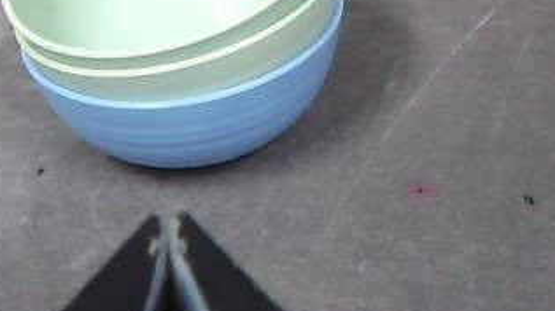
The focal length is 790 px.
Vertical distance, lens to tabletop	22 centimetres
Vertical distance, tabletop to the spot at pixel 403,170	0 centimetres
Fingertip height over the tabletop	12 centimetres
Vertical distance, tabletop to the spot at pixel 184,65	7 centimetres
